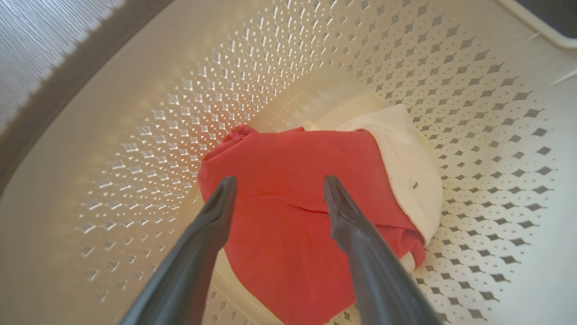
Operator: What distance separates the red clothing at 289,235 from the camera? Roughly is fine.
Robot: 17 centimeters
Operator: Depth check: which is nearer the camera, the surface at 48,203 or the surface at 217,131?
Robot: The surface at 48,203
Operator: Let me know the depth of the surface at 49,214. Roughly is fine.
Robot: 10 centimeters
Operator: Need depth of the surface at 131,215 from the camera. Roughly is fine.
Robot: 14 centimeters
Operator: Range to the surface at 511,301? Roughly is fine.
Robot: 11 centimeters
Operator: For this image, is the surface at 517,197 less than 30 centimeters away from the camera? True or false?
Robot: True
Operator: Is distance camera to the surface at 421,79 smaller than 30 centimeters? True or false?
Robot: True
